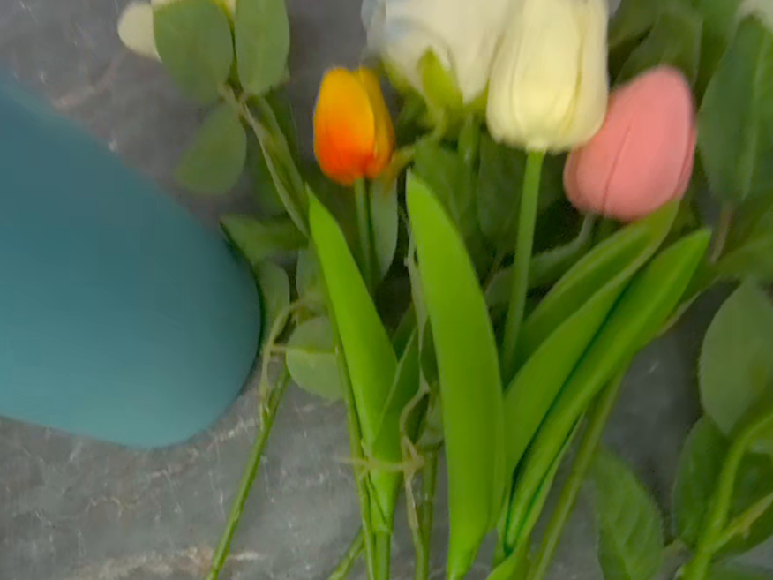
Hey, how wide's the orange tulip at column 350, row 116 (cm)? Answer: 3.1
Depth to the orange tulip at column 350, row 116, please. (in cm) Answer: 23.7
